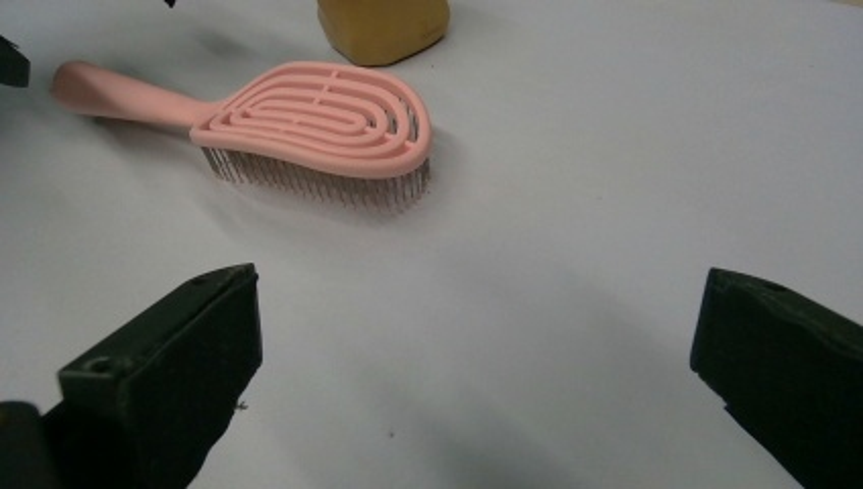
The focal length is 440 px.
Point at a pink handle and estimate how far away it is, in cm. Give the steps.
Pixel: (90, 90)
Endpoints: (126, 119), (138, 83)
Span in the image = sqrt((138 - 126)**2 + (119 - 83)**2) = 38 px
Real span ~ 2.1 cm
Distance = focal length * real span / span in the image = 440 * 2.1 / 38 = 24.3 cm
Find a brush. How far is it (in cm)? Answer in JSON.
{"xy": [318, 133], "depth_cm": 19.1}
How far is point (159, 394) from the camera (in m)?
0.06
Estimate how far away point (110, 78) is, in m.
0.24
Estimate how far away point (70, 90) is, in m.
0.24
